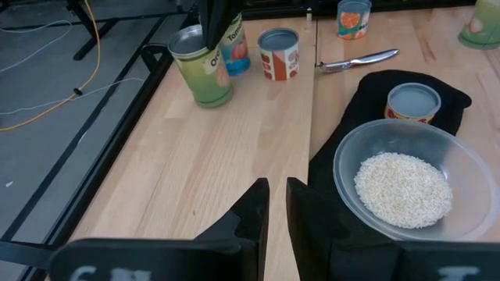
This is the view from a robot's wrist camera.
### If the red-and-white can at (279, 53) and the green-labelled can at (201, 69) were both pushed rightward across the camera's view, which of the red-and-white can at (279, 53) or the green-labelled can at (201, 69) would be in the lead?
the red-and-white can

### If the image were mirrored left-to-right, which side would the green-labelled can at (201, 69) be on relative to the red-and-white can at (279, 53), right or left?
right

